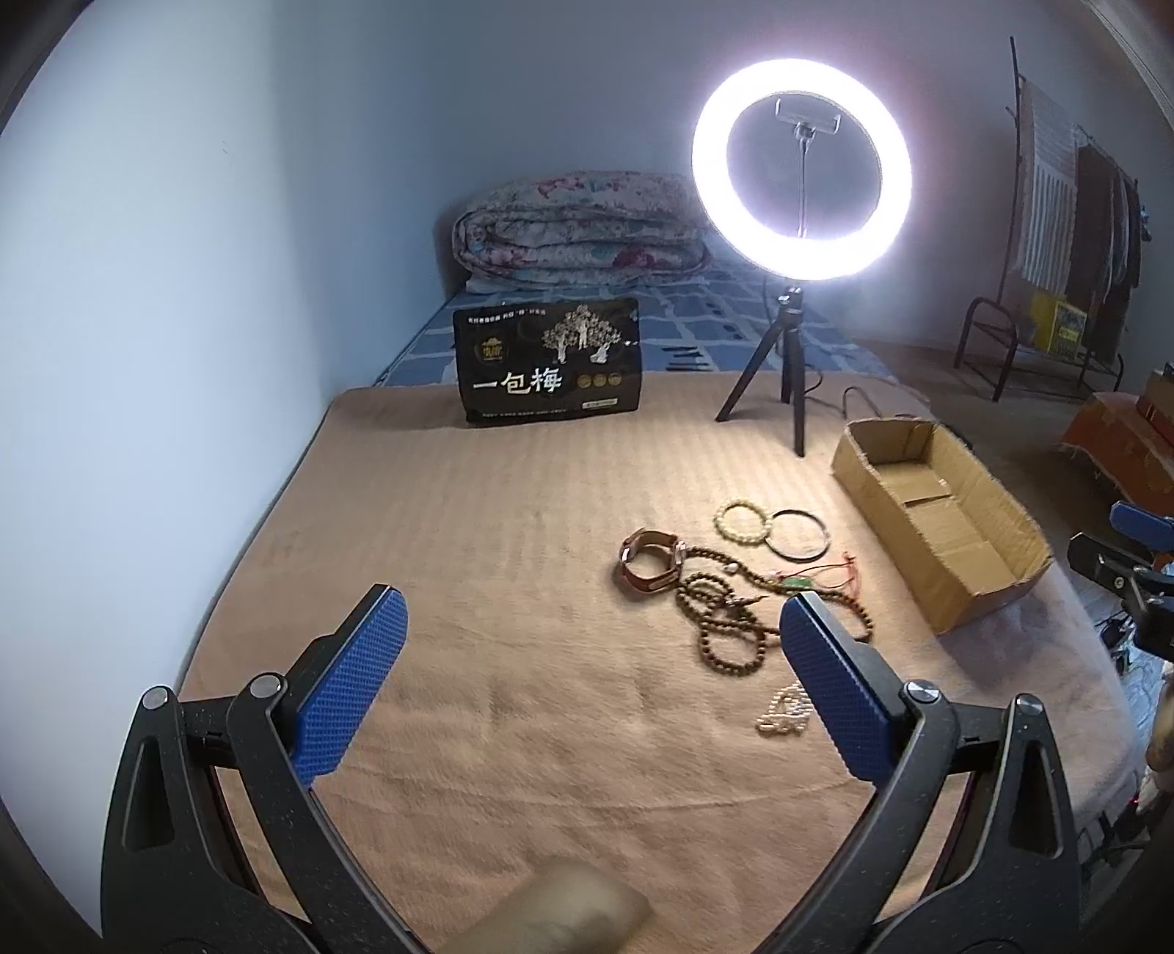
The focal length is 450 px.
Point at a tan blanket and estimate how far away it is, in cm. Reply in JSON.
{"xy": [548, 710], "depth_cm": 28.5}
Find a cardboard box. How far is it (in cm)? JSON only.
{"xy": [963, 544], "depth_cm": 36.5}
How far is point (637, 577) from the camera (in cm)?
36.5
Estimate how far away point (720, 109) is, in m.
0.35
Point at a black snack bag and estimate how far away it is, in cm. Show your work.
Position in the image: (536, 359)
Endpoints: (457, 367), (639, 354)
Span in pixels = √((639 - 457)² + (367 - 354)²) = 182 px
Actual span ≈ 23.4 cm
Depth = focal length · actual span / span in pixels = 450 · 23.4 / 182 = 57.9 cm
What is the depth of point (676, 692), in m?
0.29
